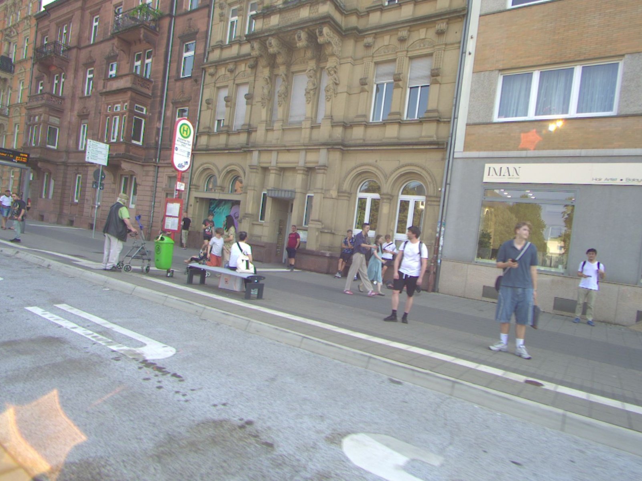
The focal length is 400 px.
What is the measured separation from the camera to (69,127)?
29.2 m

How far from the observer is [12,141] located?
35563 mm

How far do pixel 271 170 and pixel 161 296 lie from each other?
35.5 ft

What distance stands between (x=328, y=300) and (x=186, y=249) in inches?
494

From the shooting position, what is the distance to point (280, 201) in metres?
17.4

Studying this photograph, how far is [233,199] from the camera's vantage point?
1895cm

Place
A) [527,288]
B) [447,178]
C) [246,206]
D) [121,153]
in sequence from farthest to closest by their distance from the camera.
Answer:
[121,153] → [246,206] → [447,178] → [527,288]

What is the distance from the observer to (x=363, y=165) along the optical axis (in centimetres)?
1479

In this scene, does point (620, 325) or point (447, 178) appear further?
point (447, 178)

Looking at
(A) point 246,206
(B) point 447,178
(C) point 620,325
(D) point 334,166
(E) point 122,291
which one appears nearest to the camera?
(E) point 122,291

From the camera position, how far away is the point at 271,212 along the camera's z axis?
672 inches

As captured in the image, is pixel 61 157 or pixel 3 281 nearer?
pixel 3 281

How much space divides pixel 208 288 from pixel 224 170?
12.0 meters

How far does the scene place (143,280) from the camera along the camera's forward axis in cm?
838

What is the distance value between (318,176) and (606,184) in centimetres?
946

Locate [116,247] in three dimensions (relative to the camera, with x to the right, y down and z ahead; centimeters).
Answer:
(-449, 16, 906)

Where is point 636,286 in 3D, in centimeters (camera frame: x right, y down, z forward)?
(813, 115, 966)

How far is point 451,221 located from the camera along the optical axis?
41.9ft

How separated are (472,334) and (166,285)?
19.5ft

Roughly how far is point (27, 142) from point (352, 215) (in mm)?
27765

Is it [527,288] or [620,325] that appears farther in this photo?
[620,325]

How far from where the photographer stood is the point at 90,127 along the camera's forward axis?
2772 centimetres

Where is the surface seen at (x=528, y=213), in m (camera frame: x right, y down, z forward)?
(8.92, -1.11, 16.49)
